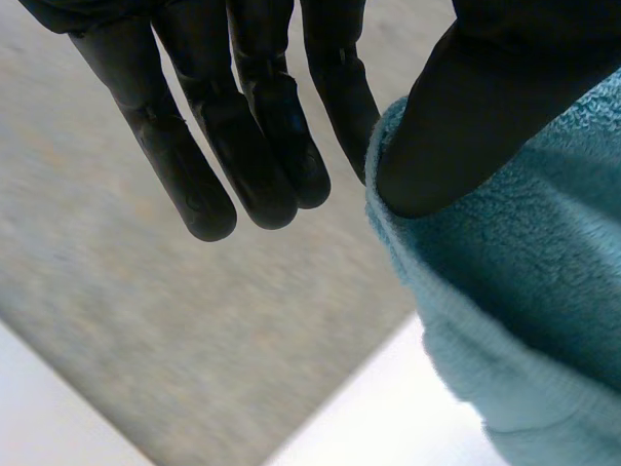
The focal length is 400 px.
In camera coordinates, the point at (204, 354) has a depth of 65.7 cm.
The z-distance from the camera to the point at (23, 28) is 61.8 cm.
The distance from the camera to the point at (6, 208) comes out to 61.5 cm.
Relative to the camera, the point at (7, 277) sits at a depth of 61.6 cm.
